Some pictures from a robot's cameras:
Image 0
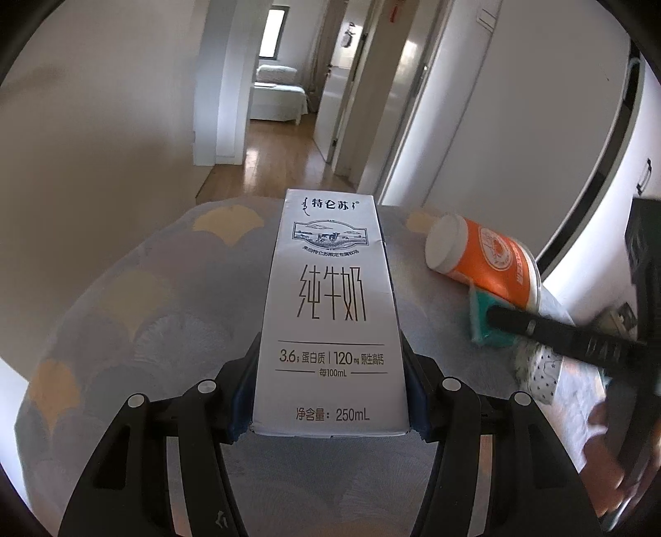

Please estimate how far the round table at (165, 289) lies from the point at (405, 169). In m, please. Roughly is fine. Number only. 0.94
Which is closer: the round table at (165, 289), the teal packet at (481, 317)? round table
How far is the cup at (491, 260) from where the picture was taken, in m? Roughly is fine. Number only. 0.19
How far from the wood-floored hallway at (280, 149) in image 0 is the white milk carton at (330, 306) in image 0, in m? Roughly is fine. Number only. 2.66
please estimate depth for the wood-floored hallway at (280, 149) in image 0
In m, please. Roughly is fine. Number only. 2.37
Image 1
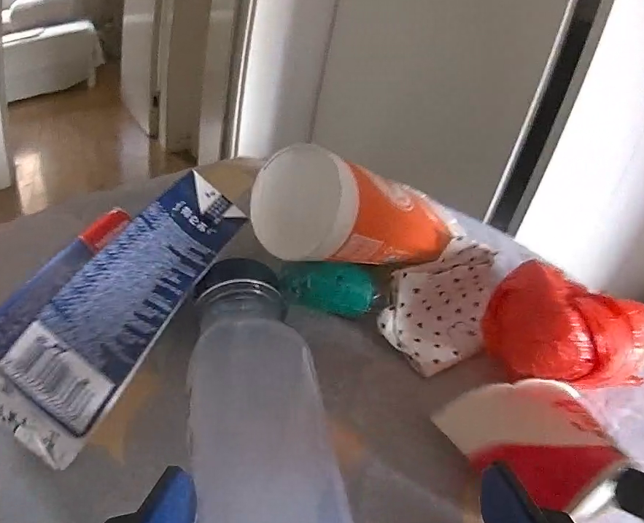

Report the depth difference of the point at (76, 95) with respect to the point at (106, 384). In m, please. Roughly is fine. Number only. 2.82
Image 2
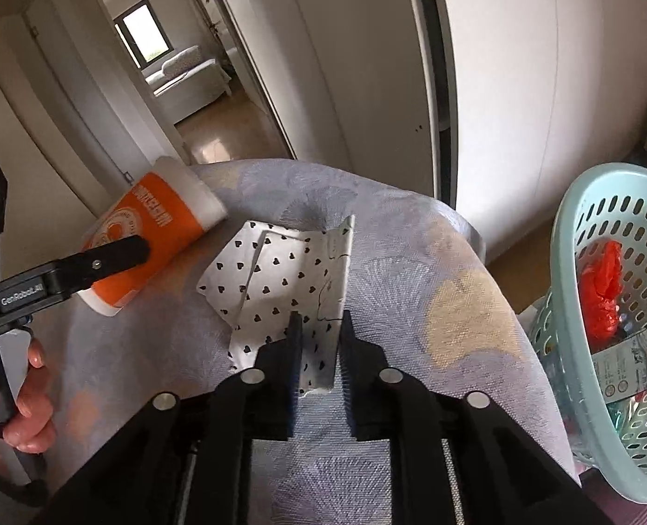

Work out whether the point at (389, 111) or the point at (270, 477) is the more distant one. point at (389, 111)
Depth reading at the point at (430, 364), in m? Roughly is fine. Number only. 0.11
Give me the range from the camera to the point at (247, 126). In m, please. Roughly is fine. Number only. 2.22
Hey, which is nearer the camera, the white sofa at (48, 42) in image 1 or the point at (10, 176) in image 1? point at (10, 176) in image 1
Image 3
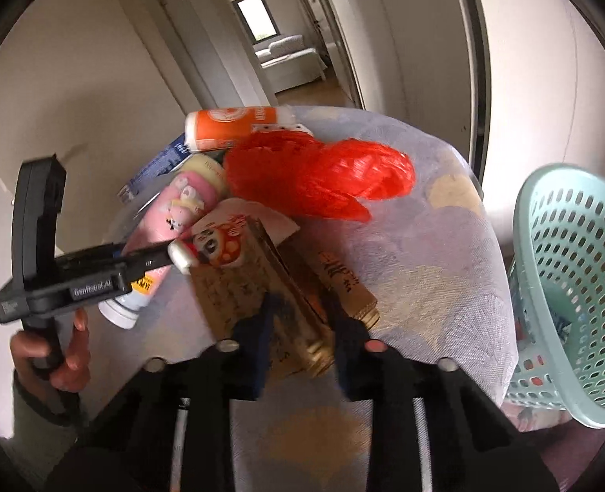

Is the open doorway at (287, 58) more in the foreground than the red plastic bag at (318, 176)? No
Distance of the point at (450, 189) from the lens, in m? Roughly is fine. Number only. 0.16
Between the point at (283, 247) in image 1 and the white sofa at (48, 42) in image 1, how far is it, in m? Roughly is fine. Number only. 3.63
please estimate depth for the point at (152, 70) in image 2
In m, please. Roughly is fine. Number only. 3.17
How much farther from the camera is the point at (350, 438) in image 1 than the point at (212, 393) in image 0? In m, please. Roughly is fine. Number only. 0.11
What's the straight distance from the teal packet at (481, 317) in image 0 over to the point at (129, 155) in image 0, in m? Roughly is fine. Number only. 0.70
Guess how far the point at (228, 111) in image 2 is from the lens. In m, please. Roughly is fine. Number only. 2.65
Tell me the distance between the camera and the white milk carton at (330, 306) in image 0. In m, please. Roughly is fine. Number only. 0.10
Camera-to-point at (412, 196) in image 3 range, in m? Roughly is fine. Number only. 0.17
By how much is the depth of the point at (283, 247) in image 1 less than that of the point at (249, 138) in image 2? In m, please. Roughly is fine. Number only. 1.86
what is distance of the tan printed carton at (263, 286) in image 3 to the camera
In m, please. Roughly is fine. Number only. 0.13
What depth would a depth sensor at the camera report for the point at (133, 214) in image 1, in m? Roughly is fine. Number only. 0.27
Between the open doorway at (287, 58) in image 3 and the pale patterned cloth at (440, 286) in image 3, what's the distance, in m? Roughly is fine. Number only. 3.97
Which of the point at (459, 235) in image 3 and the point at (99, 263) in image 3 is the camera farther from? point at (459, 235) in image 3
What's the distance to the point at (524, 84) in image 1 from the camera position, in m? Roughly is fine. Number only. 0.56
